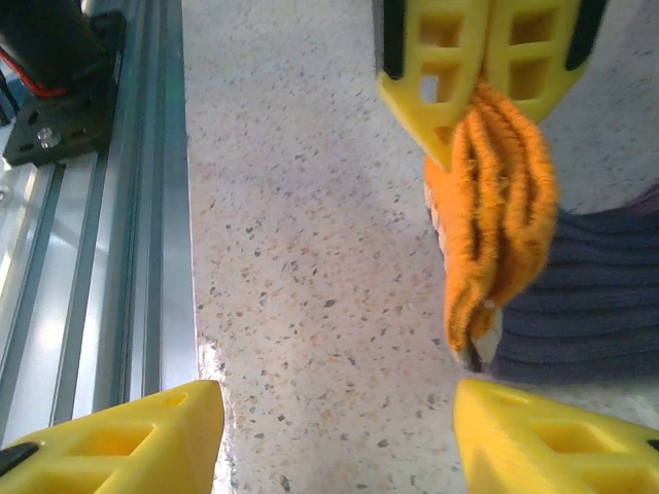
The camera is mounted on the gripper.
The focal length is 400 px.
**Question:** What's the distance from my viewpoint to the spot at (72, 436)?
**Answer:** About 0.067 m

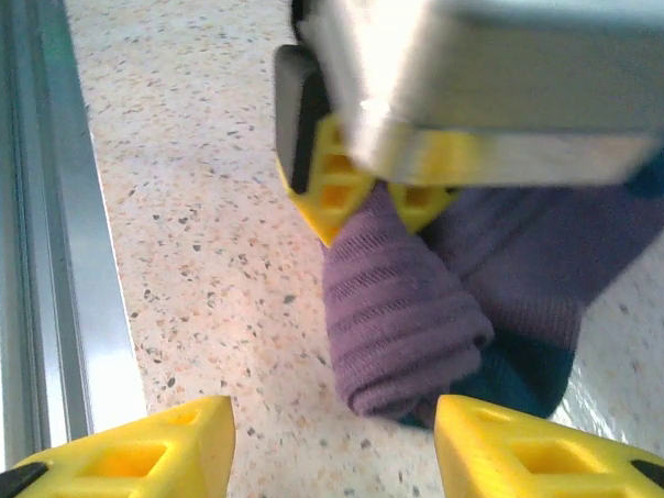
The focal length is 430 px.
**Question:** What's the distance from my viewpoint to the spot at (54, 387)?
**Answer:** About 0.171 m

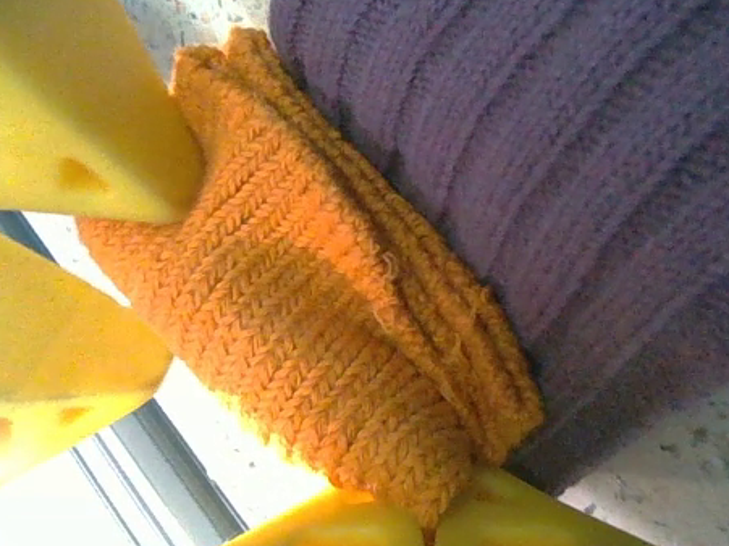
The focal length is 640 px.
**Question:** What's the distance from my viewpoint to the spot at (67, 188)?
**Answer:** About 0.082 m

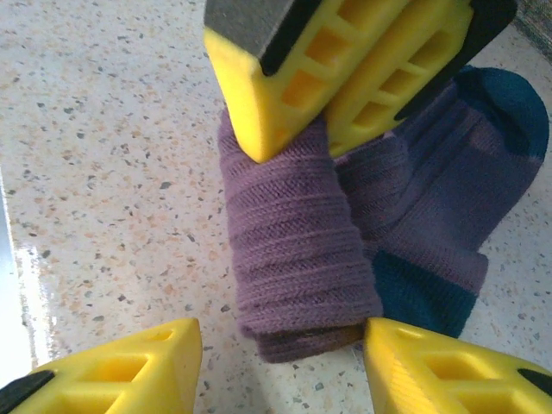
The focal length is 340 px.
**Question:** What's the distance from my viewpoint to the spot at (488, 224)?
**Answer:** About 0.173 m

